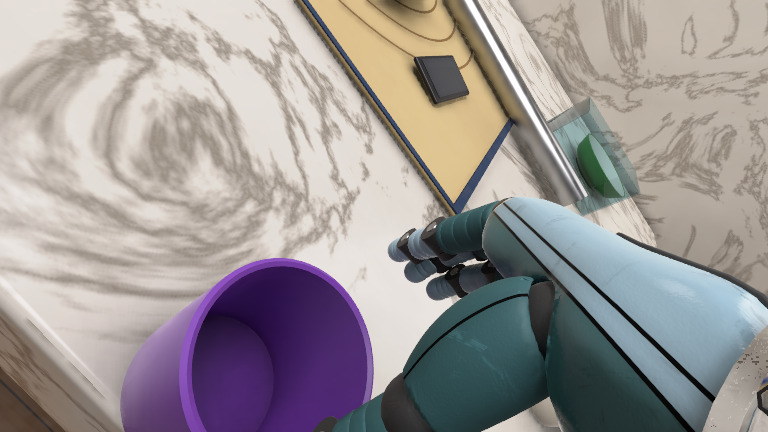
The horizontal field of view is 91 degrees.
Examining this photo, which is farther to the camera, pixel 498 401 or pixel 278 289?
pixel 278 289

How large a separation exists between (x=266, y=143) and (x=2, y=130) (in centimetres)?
16.1

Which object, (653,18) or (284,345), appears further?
(653,18)

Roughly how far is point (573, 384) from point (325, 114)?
1.216 feet

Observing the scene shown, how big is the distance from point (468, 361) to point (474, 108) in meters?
0.659

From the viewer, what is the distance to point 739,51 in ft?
3.996

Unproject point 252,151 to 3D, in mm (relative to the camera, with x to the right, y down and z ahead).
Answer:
(-108, -53, 310)

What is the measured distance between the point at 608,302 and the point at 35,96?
296 millimetres

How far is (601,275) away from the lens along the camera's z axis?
68 millimetres

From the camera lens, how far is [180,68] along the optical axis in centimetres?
29.4

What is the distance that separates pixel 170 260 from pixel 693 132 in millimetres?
1721

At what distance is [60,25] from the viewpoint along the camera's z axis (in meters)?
0.244

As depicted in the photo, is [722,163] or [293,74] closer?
[293,74]

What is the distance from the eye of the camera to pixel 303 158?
1.140 feet

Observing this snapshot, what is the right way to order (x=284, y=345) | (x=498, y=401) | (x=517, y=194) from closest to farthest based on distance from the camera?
(x=498, y=401)
(x=284, y=345)
(x=517, y=194)

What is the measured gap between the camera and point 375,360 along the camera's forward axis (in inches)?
12.25

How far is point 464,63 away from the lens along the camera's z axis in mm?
742

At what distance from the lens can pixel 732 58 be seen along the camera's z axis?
4.045ft

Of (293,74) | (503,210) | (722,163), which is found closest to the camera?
(503,210)

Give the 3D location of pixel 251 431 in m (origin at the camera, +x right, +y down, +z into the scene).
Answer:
(-0.077, 0.125, 0.220)

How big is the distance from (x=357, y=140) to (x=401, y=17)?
31.7cm

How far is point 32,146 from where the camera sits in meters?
0.208

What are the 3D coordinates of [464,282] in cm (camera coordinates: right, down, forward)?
(3.7, 3.0, 17.3)
